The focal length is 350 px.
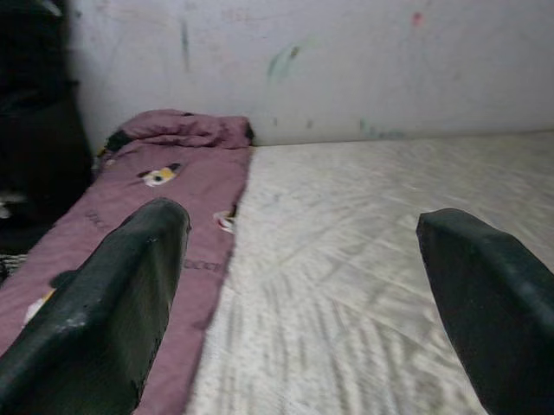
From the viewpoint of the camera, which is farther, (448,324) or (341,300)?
(341,300)

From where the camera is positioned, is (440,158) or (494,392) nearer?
(494,392)

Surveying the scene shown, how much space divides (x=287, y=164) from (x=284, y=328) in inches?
24.90

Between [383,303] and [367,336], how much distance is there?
0.077 meters

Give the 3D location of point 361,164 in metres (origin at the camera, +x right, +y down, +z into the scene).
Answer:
(0.254, -0.124, 1.081)

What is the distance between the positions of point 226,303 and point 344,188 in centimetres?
48.1

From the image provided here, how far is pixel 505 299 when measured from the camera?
6.6 cm

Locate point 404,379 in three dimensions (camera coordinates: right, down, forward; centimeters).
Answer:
(17.2, 23.6, 48.0)

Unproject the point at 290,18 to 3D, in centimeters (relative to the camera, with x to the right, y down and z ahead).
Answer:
(3.8, -57.8, 109.0)

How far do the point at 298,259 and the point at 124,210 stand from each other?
45.3 centimetres

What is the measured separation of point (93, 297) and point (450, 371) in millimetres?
549

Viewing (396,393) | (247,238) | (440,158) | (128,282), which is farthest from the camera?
(440,158)

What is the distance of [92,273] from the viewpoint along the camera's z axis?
0.204ft

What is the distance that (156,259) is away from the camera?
7.4 cm

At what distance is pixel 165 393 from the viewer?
17.88 inches

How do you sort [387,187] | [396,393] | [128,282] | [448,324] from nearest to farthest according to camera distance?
[128,282] → [448,324] → [396,393] → [387,187]

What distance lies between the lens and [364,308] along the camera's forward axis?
0.591m

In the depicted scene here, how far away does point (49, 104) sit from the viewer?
0.930m

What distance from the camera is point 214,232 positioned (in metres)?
0.763

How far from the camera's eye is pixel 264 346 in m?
0.536

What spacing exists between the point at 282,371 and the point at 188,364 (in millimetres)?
133

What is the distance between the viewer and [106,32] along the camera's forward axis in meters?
1.096

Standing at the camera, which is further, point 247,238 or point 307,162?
point 307,162
